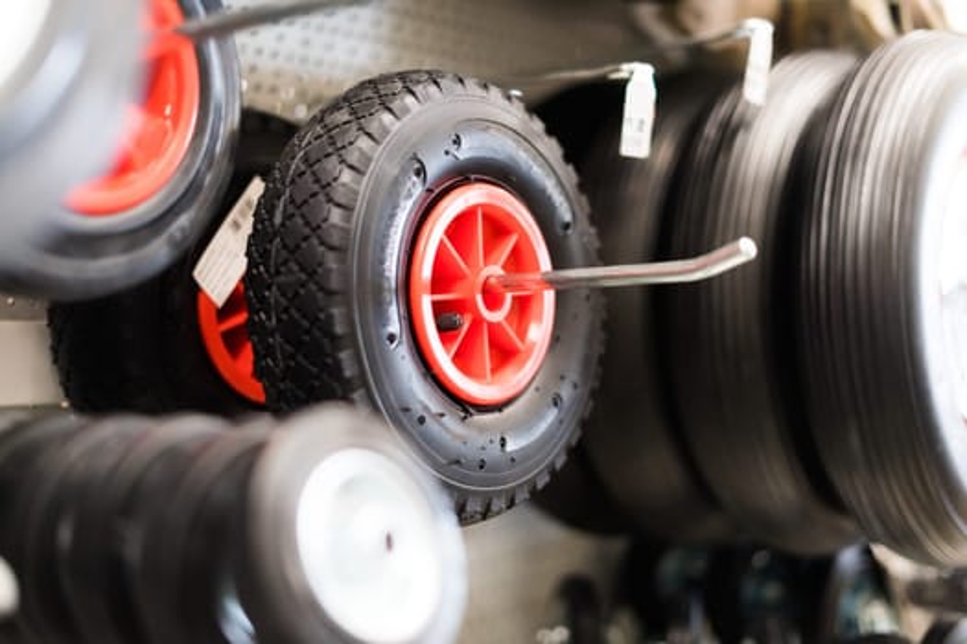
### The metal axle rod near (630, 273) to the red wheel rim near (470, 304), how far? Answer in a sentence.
It comes to 100 millimeters.

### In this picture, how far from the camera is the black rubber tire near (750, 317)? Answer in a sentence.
It's 1060 millimeters away.

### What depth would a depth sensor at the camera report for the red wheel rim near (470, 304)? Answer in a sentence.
That's 946 millimeters.

